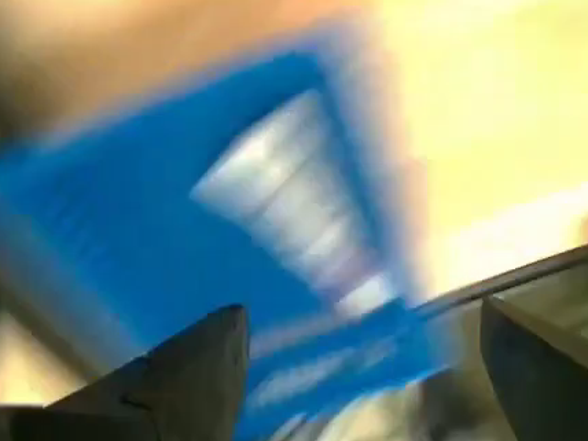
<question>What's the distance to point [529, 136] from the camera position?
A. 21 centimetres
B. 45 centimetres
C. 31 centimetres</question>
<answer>A. 21 centimetres</answer>
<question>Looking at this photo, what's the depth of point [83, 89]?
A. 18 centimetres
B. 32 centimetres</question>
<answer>A. 18 centimetres</answer>
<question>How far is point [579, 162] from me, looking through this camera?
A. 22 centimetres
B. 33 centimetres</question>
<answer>A. 22 centimetres</answer>
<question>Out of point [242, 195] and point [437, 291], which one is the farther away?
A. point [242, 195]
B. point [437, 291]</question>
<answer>B. point [437, 291]</answer>
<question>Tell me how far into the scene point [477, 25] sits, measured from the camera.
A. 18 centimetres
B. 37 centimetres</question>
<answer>A. 18 centimetres</answer>
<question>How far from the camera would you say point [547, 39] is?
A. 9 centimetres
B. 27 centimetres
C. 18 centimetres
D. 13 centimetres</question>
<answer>C. 18 centimetres</answer>
